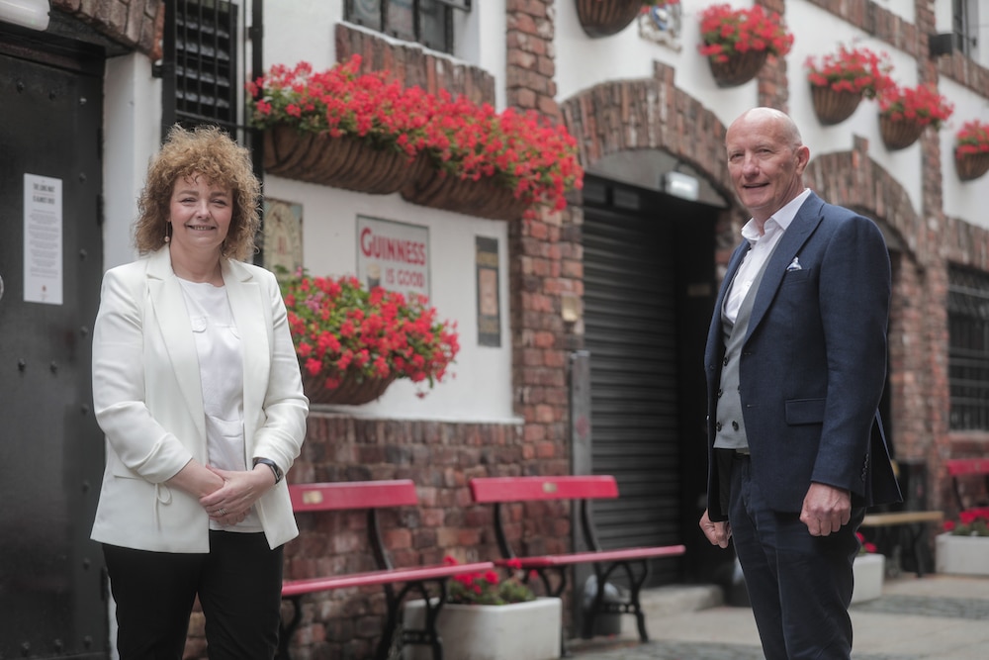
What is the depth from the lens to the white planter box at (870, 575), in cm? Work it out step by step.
Edges: (869, 553), (867, 601)
True size parallel to the image plane ≈ 34.8 cm
Apparent size = sqrt((869 - 867)^2 + (601 - 553)^2) = 48 px
Focal length ≈ 1500 px
Depth = focal length * true size / apparent size = 1500 * 34.8 / 48 = 1087.5 cm
